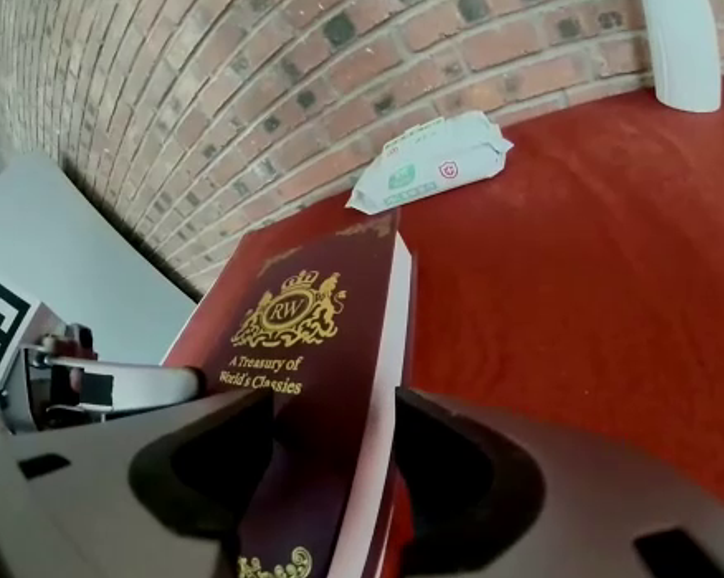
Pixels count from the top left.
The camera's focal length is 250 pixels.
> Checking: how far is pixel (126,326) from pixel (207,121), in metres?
0.747 m
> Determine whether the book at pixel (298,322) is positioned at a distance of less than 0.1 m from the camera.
no
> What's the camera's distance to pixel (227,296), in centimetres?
39.8 cm
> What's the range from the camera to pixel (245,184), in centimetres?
48.6 cm
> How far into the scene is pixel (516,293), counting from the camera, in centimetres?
15.9 cm
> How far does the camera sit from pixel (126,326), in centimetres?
64.3 cm
